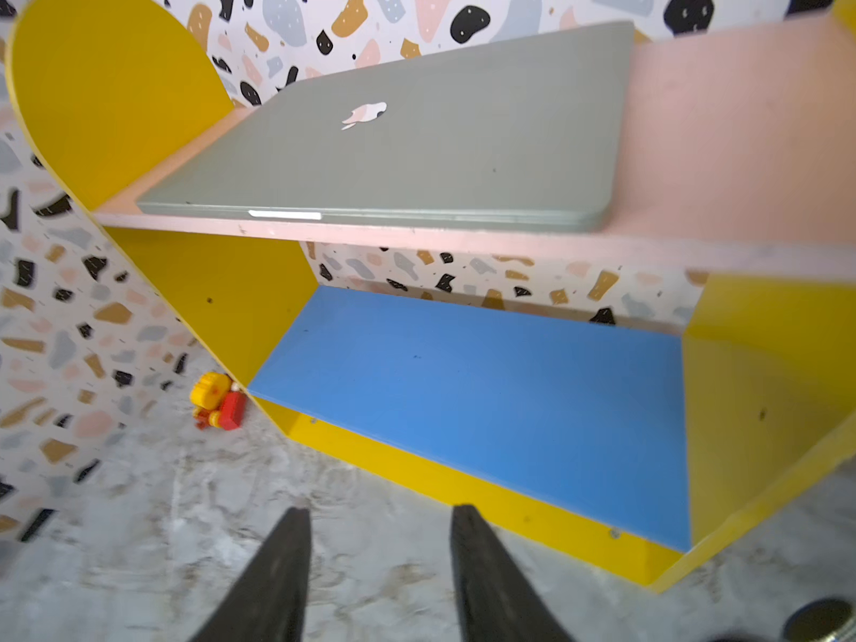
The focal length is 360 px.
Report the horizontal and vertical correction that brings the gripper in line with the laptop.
4.5 cm to the right; 8.3 cm up.

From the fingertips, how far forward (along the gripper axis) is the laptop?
14.2 cm.

